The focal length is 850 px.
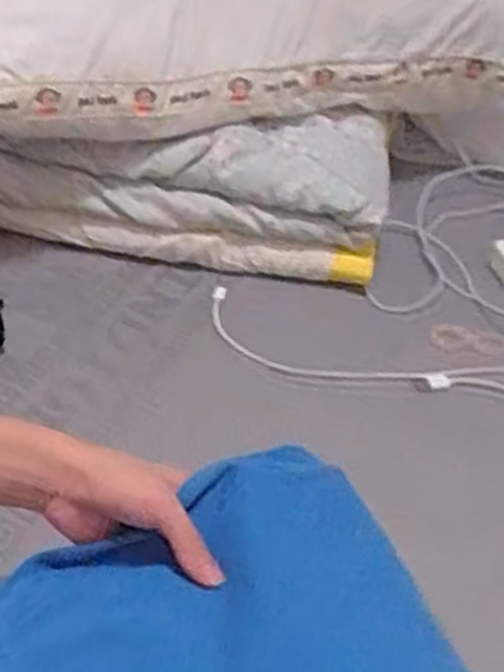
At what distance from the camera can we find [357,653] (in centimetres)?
41.0

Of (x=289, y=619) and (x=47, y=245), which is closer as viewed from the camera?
(x=289, y=619)

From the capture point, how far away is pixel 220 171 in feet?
2.87

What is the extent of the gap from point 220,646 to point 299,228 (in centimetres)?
54.7

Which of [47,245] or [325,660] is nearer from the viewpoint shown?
[325,660]

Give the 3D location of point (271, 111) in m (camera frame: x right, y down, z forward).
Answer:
(0.017, -0.223, 0.909)

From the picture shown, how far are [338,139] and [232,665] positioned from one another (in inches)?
25.46

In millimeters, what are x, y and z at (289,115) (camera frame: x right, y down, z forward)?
(35, -221, 921)

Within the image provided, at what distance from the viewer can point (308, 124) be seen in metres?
0.92

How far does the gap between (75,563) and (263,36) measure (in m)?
0.69

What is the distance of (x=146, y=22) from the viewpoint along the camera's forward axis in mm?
991

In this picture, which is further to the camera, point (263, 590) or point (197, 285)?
point (197, 285)

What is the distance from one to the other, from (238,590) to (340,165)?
571 mm

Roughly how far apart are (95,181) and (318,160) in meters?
0.23

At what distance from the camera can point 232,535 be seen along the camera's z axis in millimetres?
455

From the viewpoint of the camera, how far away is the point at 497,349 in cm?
88.5

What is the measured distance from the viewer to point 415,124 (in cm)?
106.4

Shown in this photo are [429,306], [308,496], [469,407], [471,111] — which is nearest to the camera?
[308,496]

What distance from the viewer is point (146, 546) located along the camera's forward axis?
456 millimetres

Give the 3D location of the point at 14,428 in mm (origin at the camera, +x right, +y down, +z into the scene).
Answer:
(-128, 49, 446)

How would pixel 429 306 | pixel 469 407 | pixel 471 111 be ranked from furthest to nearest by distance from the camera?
1. pixel 471 111
2. pixel 429 306
3. pixel 469 407

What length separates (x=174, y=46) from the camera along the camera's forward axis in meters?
1.00

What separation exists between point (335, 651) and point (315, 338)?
0.51m
